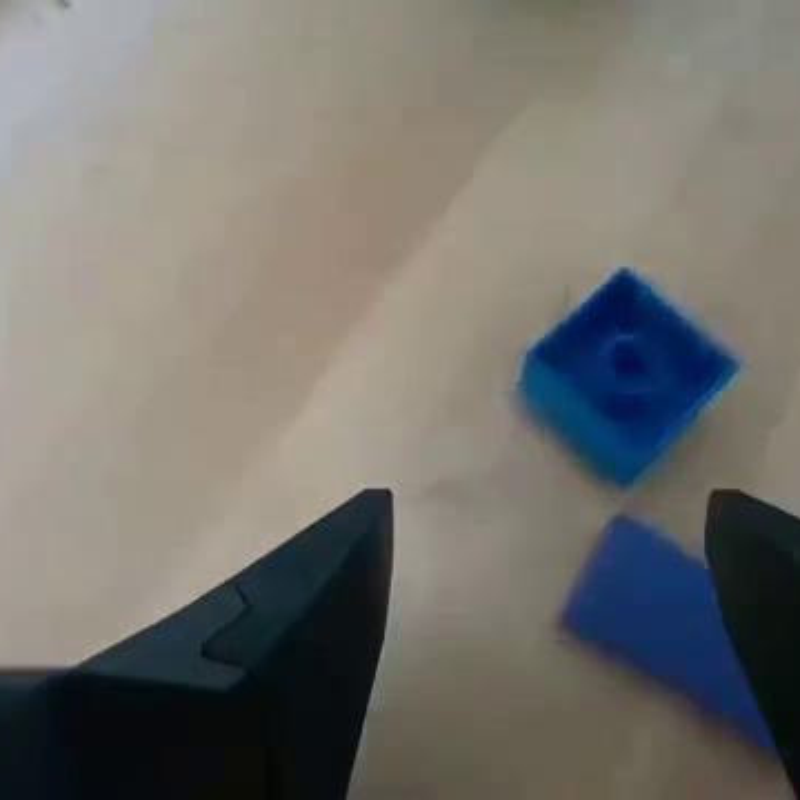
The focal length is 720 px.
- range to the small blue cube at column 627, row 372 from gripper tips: 46 mm.
